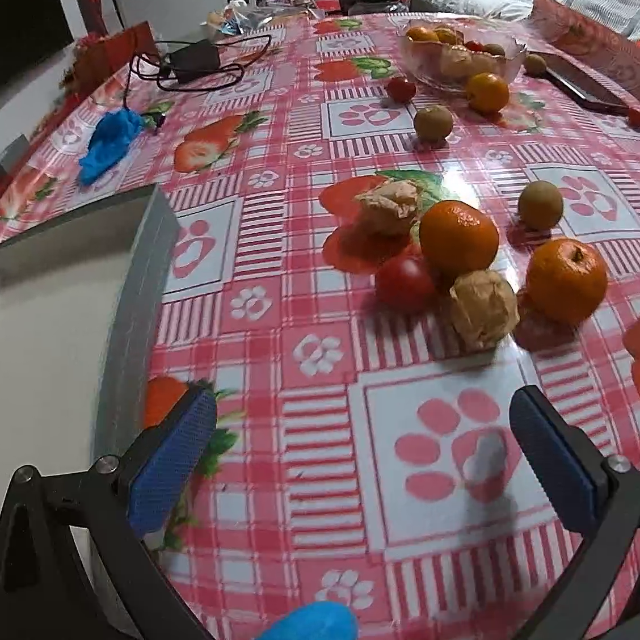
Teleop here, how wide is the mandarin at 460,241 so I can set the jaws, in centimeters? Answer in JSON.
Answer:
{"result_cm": 3.4}
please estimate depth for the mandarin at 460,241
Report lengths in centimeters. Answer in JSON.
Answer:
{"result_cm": 13.3}
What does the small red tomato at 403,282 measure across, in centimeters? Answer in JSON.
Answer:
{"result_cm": 2.3}
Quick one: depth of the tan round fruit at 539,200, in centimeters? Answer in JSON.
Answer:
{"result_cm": 15.4}
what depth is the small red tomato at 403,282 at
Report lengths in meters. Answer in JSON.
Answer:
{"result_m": 0.134}
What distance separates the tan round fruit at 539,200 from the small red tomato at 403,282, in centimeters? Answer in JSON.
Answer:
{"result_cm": 8.6}
